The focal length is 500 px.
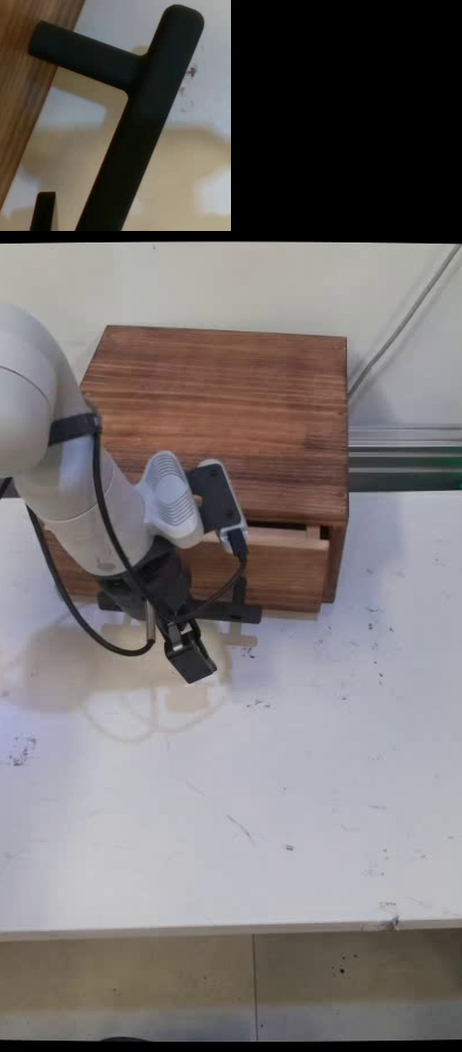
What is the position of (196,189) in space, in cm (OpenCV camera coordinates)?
(3.8, 3.5, 24.0)

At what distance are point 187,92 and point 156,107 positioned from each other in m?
0.076

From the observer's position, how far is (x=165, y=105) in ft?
0.564

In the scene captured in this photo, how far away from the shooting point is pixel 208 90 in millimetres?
244

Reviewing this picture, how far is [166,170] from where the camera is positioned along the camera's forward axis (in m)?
0.242

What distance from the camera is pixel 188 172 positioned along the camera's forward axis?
0.241 metres

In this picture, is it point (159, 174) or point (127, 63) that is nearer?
point (127, 63)

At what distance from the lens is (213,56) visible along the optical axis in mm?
245

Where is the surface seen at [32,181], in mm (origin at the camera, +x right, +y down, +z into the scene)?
(-42, 33, 249)

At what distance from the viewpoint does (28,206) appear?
0.814 ft

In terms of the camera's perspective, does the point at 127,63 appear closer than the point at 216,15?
Yes

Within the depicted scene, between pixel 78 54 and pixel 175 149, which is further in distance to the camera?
pixel 175 149

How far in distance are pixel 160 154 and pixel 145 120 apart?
0.074 metres

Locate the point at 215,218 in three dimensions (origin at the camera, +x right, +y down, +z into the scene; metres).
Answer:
(0.046, 0.047, 0.237)

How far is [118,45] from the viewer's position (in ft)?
0.823

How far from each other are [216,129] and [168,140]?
22 mm

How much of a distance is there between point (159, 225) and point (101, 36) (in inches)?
3.81

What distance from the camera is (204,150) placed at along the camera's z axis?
0.241m

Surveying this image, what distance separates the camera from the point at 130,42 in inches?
9.85

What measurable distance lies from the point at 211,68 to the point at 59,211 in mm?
101
